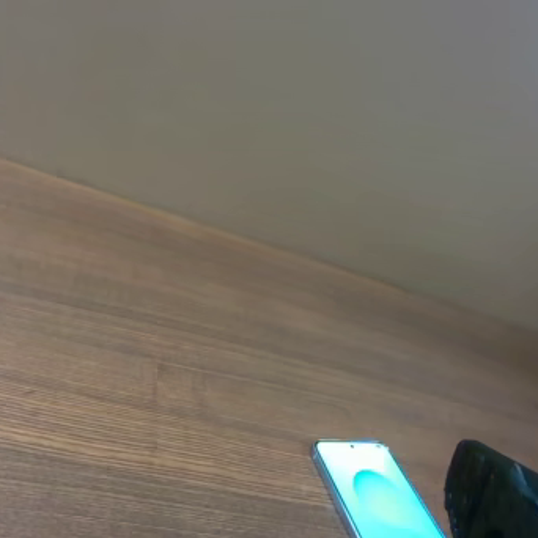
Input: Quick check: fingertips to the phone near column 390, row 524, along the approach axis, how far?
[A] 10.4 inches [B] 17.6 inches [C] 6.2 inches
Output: C
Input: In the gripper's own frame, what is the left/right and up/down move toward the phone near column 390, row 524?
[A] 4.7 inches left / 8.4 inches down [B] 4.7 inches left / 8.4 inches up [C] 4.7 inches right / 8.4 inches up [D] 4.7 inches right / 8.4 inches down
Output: D
